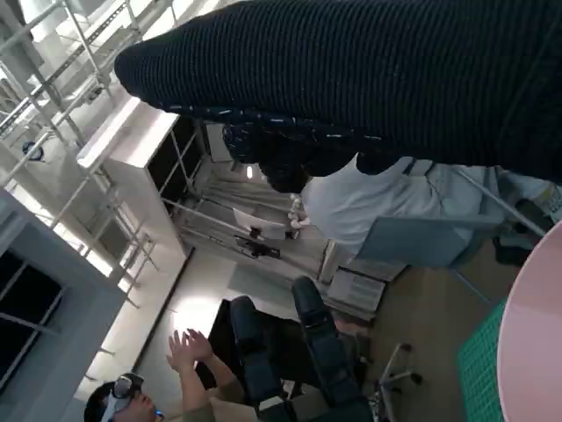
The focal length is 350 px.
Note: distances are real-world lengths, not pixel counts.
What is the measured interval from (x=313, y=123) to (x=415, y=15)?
27mm

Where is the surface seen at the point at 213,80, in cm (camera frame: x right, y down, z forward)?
(-1.4, -2.8, 7.7)

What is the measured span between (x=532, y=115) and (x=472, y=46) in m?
0.01

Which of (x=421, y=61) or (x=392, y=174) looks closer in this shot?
(x=421, y=61)

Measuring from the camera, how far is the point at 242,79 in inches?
2.94

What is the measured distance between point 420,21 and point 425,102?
0.01m

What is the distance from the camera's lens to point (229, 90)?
0.08m

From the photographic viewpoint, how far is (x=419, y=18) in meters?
0.06

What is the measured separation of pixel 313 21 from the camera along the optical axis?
0.07 meters

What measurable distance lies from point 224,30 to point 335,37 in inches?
0.95

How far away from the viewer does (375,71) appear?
2.62 inches

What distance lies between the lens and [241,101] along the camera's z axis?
0.08 meters

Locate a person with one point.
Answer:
(189, 387)

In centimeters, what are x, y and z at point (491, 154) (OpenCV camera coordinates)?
(4.0, -1.1, 6.7)

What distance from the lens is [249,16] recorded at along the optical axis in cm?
7.4

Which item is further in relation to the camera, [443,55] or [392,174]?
[392,174]

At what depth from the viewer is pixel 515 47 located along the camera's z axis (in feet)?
0.19

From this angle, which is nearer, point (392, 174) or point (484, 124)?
point (484, 124)
